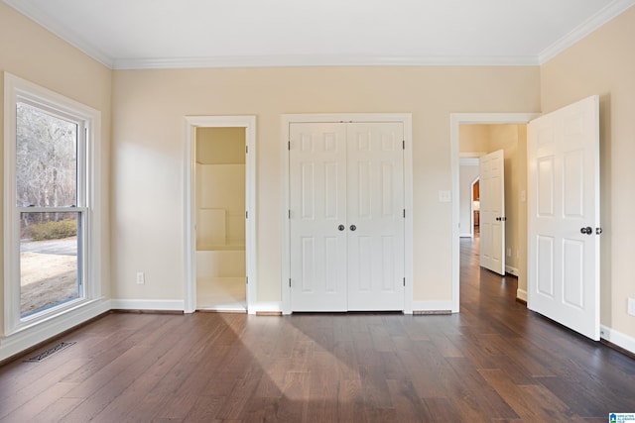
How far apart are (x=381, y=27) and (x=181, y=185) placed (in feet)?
8.52

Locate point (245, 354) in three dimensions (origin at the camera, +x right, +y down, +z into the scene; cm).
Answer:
(-57, 113, 269)

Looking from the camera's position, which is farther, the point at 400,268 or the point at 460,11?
the point at 400,268

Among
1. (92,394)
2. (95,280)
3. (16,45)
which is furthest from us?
(95,280)

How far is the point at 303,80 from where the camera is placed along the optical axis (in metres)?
3.72

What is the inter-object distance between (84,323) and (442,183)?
156 inches

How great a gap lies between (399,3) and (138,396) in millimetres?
3361

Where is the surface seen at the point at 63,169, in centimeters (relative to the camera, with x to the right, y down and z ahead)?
(-245, -40, 327)

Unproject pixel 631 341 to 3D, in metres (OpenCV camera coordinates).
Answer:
(2.44, 1.01, 2.63)

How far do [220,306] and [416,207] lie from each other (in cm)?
249

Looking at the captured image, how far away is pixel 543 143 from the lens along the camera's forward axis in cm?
344

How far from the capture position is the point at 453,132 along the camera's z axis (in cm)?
370

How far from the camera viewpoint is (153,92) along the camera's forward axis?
3.77 metres

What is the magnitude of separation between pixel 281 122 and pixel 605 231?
10.5 ft

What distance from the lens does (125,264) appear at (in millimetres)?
3799

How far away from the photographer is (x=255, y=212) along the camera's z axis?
371 cm

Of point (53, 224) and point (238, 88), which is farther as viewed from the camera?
point (238, 88)

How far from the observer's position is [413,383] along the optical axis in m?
2.20

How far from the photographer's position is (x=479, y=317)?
3.53 m

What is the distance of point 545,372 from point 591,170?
1.71 meters

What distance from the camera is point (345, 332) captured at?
10.3 feet

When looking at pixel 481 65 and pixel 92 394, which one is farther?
pixel 481 65

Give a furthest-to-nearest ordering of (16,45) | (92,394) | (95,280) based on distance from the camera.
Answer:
(95,280), (16,45), (92,394)
